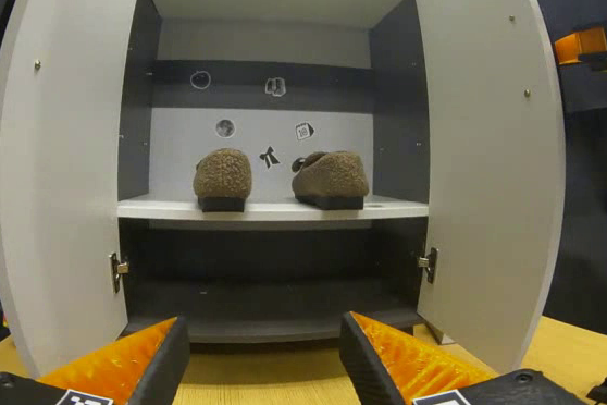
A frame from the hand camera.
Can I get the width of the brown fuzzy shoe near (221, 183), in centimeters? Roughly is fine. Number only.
7
